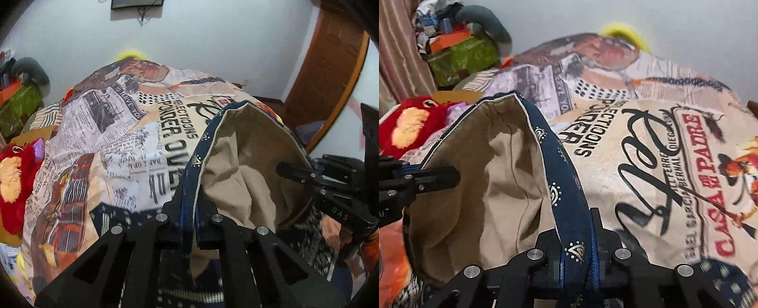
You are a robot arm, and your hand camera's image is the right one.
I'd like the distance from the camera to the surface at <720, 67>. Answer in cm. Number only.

93.8

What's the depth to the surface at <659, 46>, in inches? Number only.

41.5

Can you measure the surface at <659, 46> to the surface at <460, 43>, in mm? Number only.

1336

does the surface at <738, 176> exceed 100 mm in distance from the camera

Yes

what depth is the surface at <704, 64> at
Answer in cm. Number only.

98.5

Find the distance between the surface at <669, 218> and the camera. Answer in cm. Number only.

20.4

